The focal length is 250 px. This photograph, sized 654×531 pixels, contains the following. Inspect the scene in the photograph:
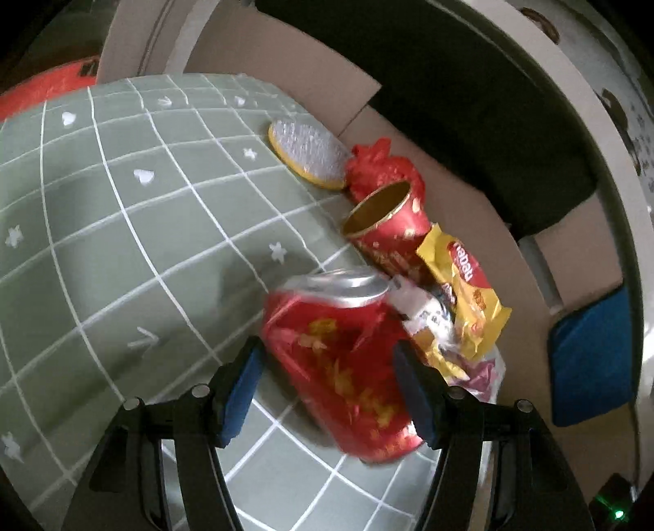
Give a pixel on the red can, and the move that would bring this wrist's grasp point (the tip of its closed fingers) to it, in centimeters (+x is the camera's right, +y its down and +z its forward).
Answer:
[348,360], offset (1.0, 0.3, -2.2)

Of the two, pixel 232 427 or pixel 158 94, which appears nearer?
pixel 232 427

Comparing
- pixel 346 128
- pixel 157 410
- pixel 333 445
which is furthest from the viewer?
pixel 346 128

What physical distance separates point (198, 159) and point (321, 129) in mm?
213

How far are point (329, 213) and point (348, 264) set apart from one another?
51 mm

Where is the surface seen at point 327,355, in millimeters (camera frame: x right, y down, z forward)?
(0, 36, 109)

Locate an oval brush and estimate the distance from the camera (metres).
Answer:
[311,155], 0.231 metres

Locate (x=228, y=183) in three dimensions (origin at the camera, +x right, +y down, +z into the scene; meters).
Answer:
(-0.070, -0.065, 0.160)

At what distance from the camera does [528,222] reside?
242mm

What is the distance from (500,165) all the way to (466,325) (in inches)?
8.29

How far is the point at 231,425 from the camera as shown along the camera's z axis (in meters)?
0.07

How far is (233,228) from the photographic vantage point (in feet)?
0.48

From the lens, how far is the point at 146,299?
0.10 m

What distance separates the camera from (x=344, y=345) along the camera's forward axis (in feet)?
0.37

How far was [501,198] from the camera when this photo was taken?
0.824 ft

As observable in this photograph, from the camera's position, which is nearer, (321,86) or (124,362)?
(124,362)

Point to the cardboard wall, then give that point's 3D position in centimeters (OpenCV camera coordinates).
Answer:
(450,184), at (16.3, -12.0, 28.9)

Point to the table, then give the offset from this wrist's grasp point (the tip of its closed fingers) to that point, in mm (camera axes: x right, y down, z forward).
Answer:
(123, 245), offset (-104, -50, -34)

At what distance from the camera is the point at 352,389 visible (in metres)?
0.10

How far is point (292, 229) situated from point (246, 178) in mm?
54

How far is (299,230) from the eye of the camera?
18.2 centimetres
